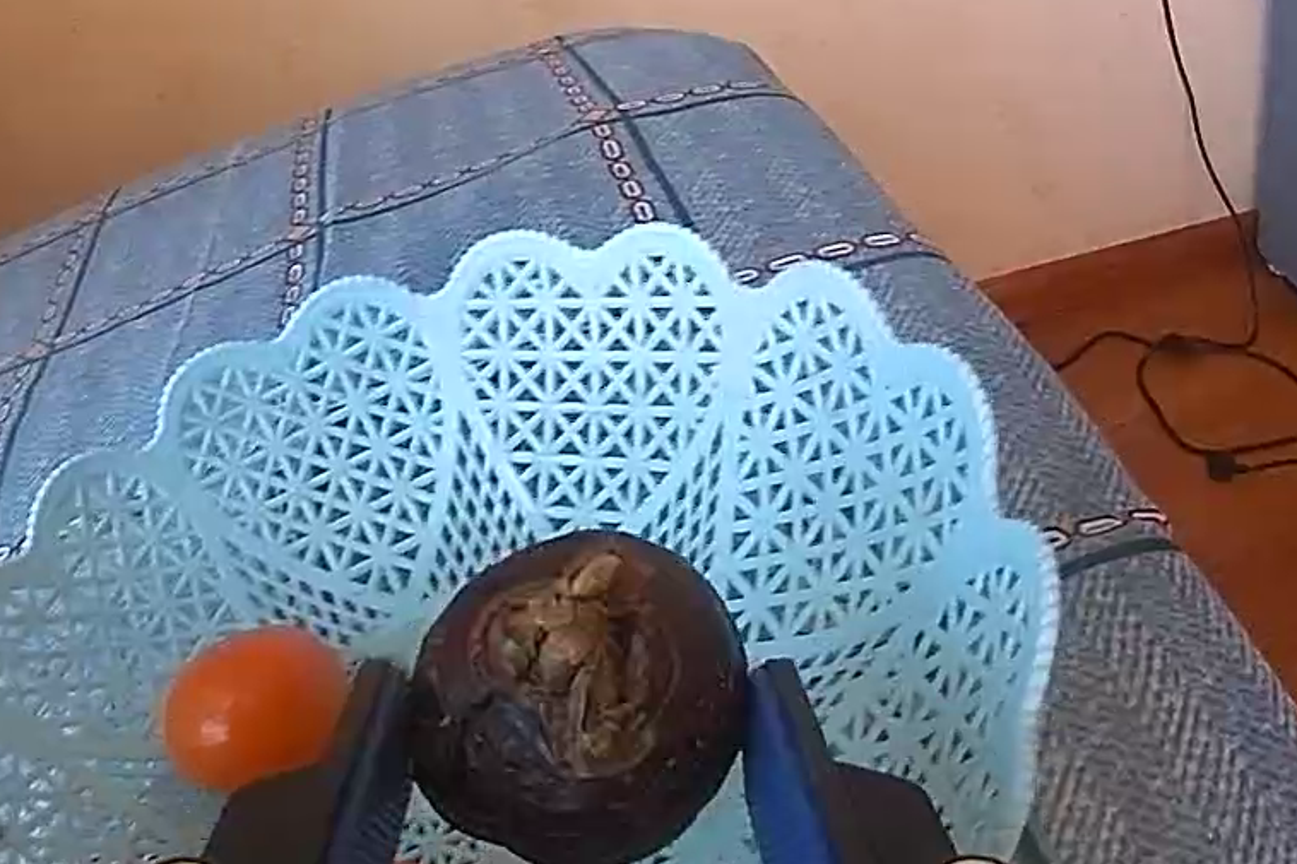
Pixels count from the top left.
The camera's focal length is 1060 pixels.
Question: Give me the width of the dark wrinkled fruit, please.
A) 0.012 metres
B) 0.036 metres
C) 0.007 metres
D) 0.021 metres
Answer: B

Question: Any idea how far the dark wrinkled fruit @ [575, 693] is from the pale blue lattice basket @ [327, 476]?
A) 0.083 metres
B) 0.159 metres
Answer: B

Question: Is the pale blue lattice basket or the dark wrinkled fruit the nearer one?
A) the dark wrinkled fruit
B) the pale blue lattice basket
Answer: A

